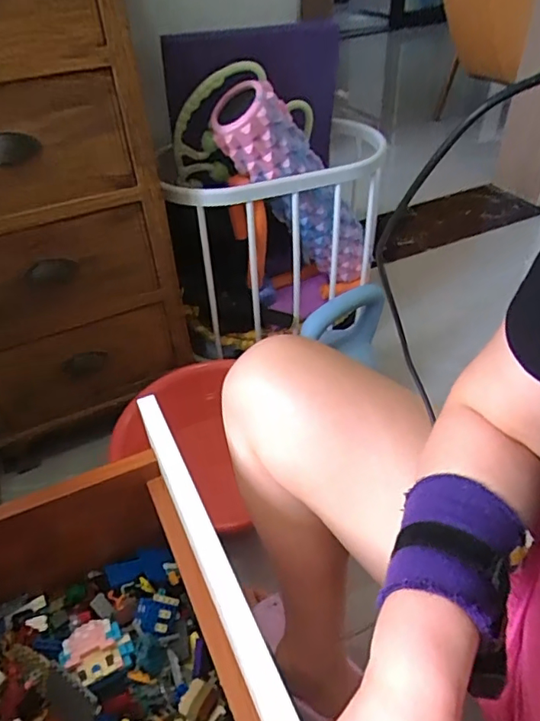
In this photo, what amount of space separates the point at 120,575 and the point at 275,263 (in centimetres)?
65.8

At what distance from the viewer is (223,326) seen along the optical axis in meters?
1.038

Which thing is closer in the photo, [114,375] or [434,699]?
[434,699]

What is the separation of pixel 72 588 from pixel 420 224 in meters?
1.373

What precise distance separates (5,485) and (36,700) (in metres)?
0.498

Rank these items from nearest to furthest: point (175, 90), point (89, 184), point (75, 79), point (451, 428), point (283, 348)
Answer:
1. point (451, 428)
2. point (283, 348)
3. point (75, 79)
4. point (89, 184)
5. point (175, 90)

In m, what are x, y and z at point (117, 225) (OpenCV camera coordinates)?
(-0.227, -0.201, 0.784)

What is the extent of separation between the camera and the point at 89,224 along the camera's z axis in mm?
767

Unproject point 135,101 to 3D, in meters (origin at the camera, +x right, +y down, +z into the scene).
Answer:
(-0.187, -0.360, 0.731)

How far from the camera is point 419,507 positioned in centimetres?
36.9

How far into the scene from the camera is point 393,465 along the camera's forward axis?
484 millimetres

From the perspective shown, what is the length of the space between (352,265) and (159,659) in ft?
2.566

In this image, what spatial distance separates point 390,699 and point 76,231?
0.699 metres

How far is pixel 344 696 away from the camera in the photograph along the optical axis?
0.653 metres

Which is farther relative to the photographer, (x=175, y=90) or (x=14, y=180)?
(x=175, y=90)

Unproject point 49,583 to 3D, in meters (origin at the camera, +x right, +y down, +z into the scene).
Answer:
(-0.264, 0.266, 0.628)

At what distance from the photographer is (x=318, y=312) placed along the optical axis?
862mm

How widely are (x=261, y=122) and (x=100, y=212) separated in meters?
0.276

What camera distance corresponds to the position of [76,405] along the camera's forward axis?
946 millimetres

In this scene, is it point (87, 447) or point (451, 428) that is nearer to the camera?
point (451, 428)

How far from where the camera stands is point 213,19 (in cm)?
89.9

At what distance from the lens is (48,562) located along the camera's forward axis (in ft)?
1.994

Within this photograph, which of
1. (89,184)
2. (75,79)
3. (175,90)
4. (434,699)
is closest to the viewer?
(434,699)
